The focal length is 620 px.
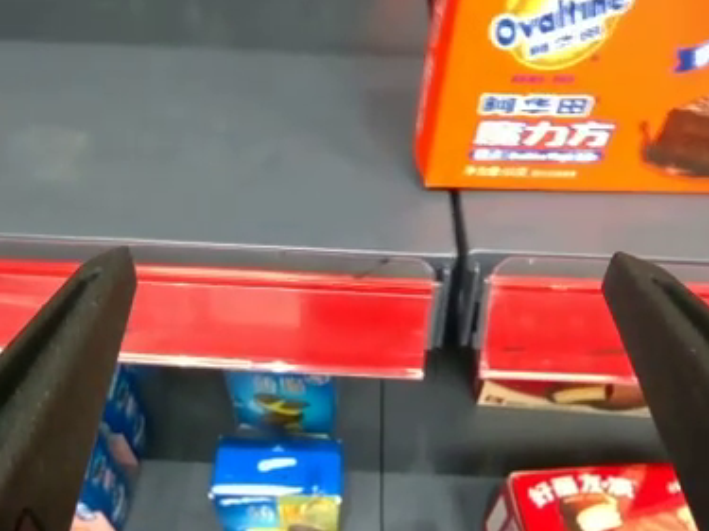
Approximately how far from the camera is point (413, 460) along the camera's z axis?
24.38 inches

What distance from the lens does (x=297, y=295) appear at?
228 millimetres

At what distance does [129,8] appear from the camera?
353 millimetres

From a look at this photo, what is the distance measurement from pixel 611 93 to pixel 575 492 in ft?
1.202

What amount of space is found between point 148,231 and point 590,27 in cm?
17.4

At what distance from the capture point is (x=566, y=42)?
207 millimetres

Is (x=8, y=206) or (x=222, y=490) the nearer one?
(x=8, y=206)

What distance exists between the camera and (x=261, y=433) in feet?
2.008

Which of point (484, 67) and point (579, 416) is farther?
point (579, 416)

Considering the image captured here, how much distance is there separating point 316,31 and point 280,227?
0.148 metres

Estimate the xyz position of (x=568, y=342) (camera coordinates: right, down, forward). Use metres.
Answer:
(0.081, 0.030, 0.238)

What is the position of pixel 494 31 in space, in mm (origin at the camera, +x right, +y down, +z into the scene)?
(45, -76, 204)

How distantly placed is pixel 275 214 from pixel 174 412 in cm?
43.8

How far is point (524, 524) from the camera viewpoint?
477mm

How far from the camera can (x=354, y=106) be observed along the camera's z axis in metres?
0.301

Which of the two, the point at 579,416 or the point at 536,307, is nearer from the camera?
the point at 536,307

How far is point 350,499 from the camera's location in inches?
23.31
